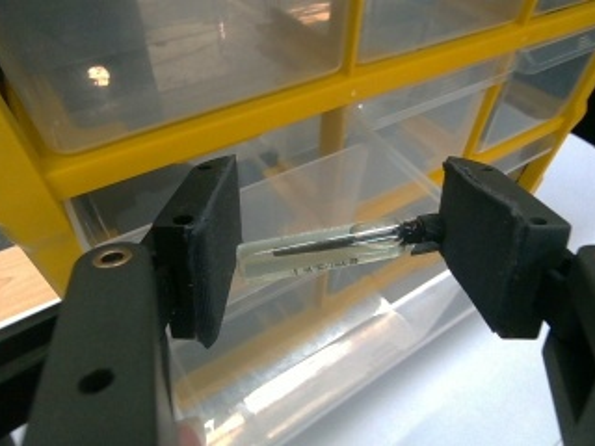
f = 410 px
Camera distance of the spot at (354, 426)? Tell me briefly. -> Measured from the camera, the spot at (354, 426) is 27.8 cm away.
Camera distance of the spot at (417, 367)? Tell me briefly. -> Measured from the camera, the spot at (417, 367) is 30.8 cm away.
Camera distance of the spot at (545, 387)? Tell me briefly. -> Measured from the camera, the spot at (545, 387) is 29.8 cm away.
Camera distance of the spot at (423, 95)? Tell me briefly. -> Measured from the camera, the spot at (423, 95) is 20.1 cm away.
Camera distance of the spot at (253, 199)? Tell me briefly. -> Measured from the camera, the spot at (253, 199) is 16.1 cm away.
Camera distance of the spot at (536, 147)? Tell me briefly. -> Measured from the camera, the spot at (536, 147) is 33.4 cm away.
